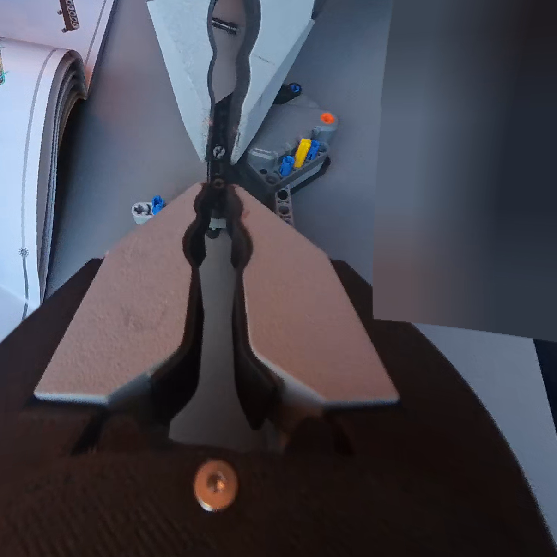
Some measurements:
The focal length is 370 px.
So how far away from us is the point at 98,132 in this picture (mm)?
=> 174 mm
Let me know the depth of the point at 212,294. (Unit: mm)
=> 173 mm
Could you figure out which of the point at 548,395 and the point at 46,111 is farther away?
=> the point at 548,395
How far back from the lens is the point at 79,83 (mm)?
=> 158 mm
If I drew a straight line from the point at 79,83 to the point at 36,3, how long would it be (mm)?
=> 83 mm
